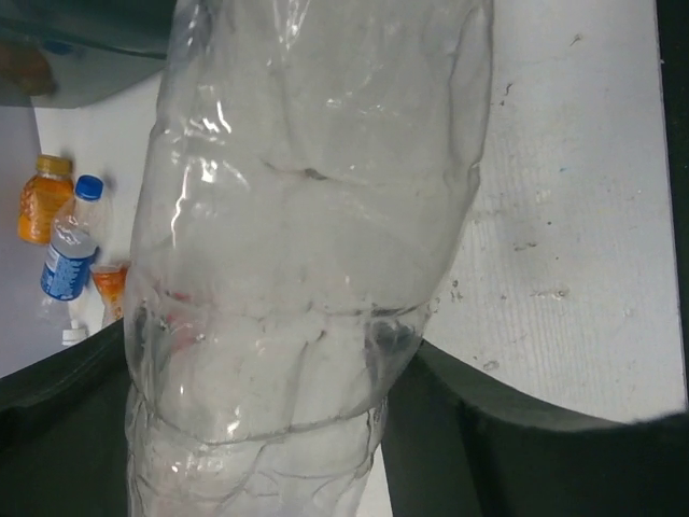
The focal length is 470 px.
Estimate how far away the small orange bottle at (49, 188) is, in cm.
62.7
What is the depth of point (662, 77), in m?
0.26
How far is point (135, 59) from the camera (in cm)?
43.2
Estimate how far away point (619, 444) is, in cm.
4.0
